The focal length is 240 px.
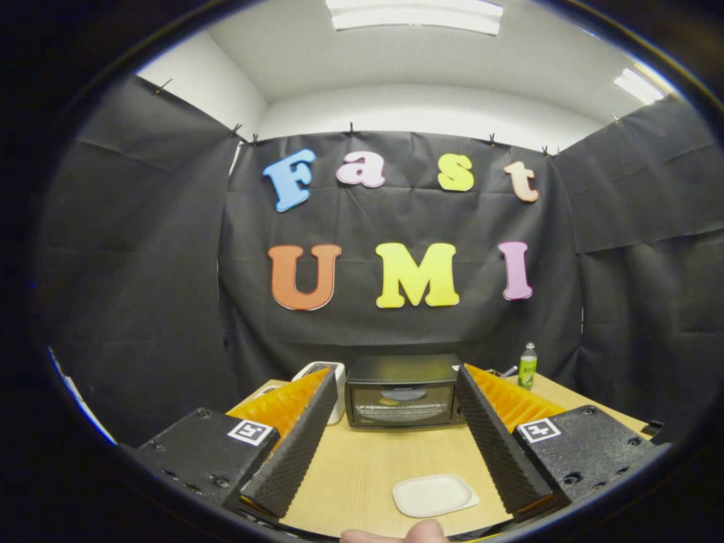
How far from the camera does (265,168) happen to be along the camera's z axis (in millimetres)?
1075

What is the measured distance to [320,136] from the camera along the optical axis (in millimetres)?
1113

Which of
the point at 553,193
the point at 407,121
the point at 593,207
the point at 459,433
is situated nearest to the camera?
the point at 459,433

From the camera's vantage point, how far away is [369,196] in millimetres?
1073

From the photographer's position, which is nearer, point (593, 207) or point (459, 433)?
point (459, 433)

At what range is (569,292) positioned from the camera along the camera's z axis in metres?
0.875

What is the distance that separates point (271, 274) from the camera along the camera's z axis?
1010mm

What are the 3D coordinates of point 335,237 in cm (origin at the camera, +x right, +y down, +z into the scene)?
(-11.9, -17.0, 104.4)

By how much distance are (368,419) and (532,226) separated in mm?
1186

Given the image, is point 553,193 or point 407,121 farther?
point 407,121

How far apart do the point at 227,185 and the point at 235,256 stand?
1.321ft

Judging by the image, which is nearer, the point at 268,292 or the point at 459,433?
the point at 459,433

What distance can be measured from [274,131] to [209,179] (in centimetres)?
74.9

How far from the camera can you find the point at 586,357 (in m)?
0.735

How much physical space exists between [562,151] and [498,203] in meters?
0.706

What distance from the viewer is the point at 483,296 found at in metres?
0.953

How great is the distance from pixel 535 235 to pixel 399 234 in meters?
0.690

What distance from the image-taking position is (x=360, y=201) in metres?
1.070

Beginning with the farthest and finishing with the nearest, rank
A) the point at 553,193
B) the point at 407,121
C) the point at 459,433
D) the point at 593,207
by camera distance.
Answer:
the point at 407,121
the point at 553,193
the point at 593,207
the point at 459,433

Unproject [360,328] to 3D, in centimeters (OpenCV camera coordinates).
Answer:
(-1.2, 26.2, 95.6)

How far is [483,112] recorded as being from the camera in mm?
1191

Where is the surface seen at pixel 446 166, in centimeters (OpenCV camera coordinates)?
(41.7, -62.9, 108.5)

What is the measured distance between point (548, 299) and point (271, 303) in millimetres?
1289
